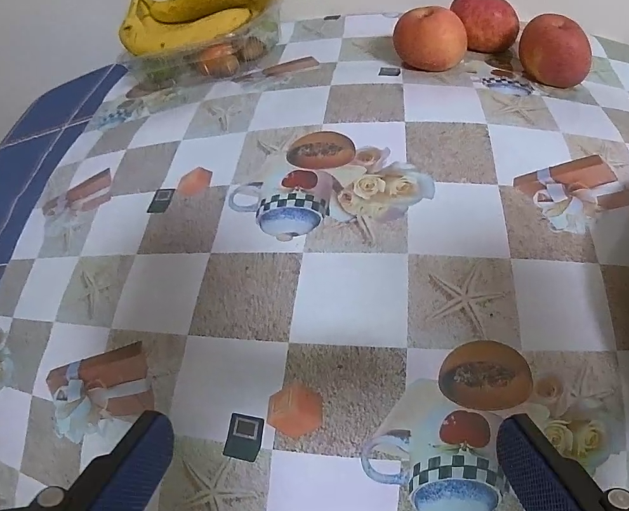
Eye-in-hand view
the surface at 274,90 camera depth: 14 inches.
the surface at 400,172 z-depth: 11 inches.
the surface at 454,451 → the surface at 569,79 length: 14 inches.
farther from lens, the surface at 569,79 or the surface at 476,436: The surface at 569,79.
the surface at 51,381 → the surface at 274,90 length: 13 inches.
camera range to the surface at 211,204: 11 inches.
